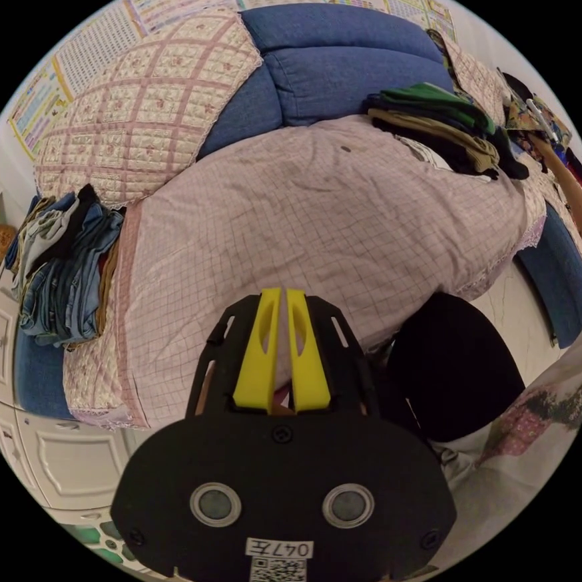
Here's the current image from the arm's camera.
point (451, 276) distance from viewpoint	39.1 cm
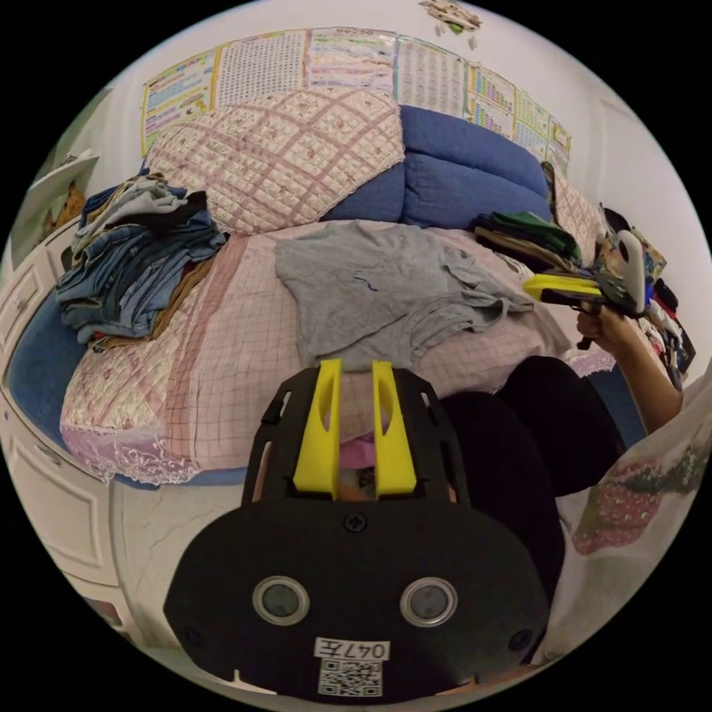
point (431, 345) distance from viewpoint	47.5 cm
